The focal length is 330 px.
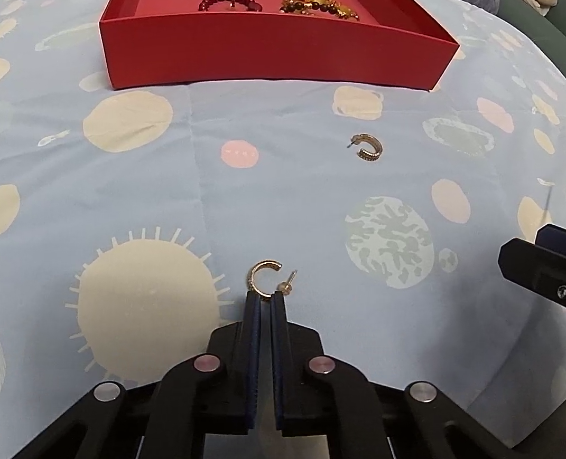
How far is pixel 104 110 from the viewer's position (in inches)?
6.34

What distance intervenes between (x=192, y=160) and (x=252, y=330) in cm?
9.5

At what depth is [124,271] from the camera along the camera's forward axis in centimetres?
12.5

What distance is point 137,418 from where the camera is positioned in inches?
2.50

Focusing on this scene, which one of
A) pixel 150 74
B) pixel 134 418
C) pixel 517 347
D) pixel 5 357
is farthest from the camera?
pixel 150 74

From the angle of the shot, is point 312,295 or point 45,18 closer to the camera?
point 312,295

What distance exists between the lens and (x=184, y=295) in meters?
0.126

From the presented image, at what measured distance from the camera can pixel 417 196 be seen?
0.173m

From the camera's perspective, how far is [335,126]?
18.5 cm

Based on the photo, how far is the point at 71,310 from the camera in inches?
4.41

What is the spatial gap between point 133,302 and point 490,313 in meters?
0.176

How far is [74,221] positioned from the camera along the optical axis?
12.9 centimetres

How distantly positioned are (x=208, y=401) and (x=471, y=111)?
28.0cm

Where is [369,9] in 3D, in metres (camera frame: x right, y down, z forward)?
(0.095, -0.229, 0.277)

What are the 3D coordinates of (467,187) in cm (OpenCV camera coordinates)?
(12.0, -2.6, 18.6)

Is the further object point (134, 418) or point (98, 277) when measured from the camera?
point (98, 277)

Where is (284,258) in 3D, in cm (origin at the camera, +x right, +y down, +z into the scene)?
(0.1, 1.3, 14.2)

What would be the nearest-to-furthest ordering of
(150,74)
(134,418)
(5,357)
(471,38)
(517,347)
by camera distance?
(134,418)
(5,357)
(517,347)
(150,74)
(471,38)

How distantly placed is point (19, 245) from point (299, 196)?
0.141m

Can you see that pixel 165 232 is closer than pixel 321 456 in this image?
No

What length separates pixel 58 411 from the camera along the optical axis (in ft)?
0.300

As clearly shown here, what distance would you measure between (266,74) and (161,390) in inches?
7.28

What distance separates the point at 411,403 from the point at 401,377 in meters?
0.070
